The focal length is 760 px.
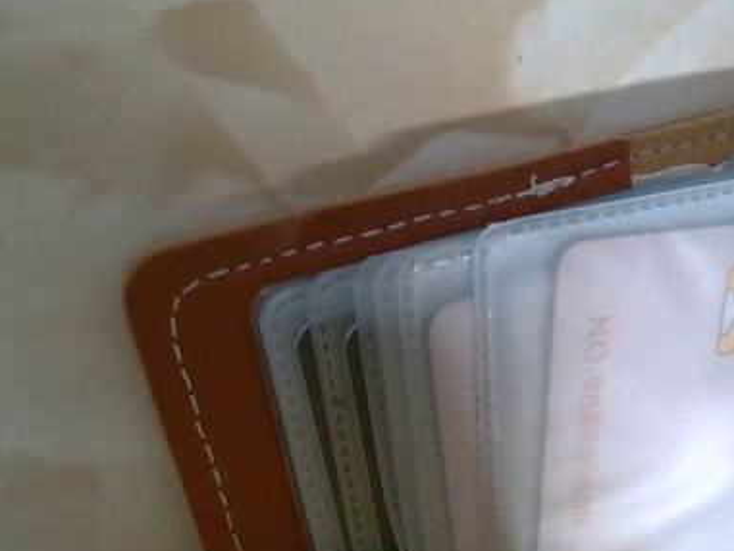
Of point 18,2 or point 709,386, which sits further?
point 709,386

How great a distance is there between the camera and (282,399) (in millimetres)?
78

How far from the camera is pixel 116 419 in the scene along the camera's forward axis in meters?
0.08

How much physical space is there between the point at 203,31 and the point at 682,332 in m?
0.06

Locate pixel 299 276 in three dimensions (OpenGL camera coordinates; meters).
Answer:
(-0.006, 0.000, -0.076)

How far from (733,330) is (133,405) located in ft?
0.22

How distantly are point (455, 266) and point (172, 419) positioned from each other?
0.104 feet

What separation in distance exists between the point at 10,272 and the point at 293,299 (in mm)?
25

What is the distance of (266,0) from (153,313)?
0.101ft

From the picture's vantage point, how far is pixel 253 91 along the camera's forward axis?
0.244 feet

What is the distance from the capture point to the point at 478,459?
0.08 m

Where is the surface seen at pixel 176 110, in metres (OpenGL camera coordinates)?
(-0.017, 0.015, -0.073)

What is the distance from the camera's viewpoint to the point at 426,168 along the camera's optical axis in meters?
0.08

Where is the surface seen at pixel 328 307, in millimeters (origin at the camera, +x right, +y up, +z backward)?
(-4, -3, -76)

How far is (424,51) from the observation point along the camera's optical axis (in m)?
0.08

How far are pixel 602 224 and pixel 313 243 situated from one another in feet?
0.10

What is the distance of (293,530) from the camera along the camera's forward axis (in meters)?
0.08

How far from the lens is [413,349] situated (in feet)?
0.25

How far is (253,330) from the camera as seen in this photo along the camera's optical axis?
0.08 m
